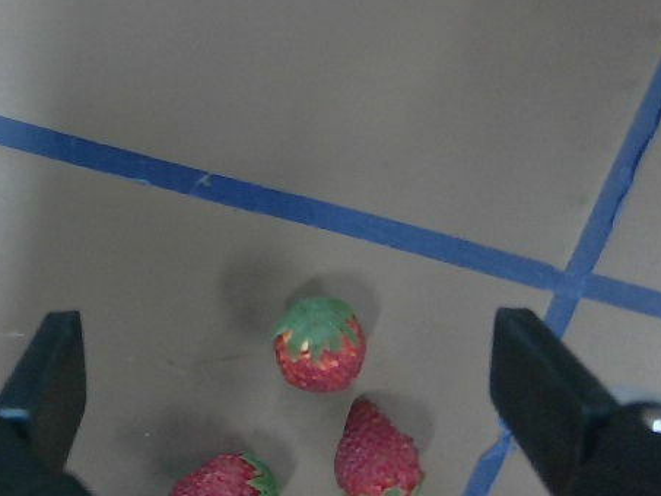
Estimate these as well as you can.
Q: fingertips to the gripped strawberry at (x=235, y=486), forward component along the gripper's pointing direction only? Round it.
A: 6 cm
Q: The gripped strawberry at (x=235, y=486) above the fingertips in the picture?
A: no
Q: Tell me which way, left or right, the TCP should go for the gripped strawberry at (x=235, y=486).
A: left
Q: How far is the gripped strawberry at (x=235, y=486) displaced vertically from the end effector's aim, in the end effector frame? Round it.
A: 9 cm down
